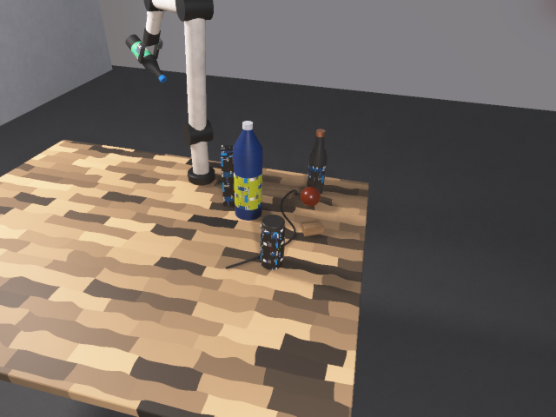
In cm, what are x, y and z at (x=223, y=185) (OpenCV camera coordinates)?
(-17.6, -7.5, 126.1)

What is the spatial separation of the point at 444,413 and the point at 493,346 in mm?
522

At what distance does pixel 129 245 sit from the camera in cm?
112.5

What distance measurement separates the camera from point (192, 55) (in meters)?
1.140

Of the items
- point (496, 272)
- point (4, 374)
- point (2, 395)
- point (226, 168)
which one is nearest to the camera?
point (4, 374)

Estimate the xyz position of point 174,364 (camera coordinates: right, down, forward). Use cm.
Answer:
(-21.7, 32.7, 81.6)

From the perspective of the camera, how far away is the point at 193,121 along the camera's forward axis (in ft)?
4.217

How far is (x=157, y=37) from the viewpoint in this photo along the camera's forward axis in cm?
155.4

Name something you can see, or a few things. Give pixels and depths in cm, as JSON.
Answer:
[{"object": "ball", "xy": [310, 196], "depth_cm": 127.9}, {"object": "bottle", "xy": [248, 174], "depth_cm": 114.9}, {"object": "jar", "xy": [272, 241], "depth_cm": 99.7}]

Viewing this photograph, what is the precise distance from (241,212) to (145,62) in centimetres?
85.7

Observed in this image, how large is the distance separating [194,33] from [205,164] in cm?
44.8

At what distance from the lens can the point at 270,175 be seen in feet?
4.897

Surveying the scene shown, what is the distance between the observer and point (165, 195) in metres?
1.347

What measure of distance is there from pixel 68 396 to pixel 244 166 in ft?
2.270

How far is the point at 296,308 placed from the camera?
95.1cm

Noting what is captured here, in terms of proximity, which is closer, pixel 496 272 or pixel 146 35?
pixel 146 35

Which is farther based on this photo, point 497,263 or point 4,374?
point 497,263

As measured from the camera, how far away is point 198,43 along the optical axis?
1.119m
